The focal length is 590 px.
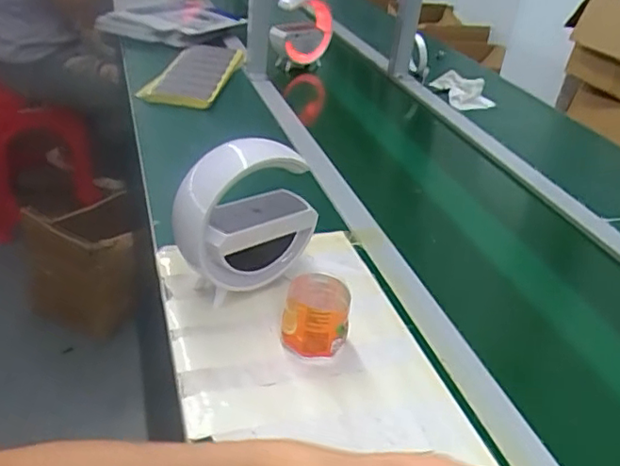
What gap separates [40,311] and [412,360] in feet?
4.734

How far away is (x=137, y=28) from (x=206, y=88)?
44.3cm

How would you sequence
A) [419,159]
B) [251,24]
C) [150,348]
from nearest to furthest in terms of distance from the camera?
[419,159]
[251,24]
[150,348]

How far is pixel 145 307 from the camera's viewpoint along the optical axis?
1524 mm

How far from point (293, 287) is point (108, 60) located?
4.584ft

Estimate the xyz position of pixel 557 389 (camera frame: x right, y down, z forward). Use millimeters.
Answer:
(316, 199, 753)

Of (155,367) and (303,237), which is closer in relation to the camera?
(303,237)

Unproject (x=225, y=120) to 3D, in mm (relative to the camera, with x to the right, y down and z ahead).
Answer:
(-148, -197, 1034)

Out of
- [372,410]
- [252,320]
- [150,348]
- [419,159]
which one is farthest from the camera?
[150,348]

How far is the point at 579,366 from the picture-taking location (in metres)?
0.738

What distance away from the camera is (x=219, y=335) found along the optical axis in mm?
570

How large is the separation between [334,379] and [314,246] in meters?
0.219

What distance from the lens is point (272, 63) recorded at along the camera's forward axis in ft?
4.393

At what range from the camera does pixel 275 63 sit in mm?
1346

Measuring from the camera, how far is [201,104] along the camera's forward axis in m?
1.059

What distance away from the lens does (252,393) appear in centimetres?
52.1

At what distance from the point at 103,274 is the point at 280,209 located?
1074 mm

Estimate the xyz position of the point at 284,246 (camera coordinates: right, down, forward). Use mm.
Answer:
(-27, 14, 624)

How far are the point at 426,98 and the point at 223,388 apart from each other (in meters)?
0.938

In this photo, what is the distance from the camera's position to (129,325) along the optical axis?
5.170 feet

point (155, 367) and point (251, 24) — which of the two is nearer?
point (251, 24)

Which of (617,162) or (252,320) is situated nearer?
(252,320)

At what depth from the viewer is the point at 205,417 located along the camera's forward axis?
1.655 feet
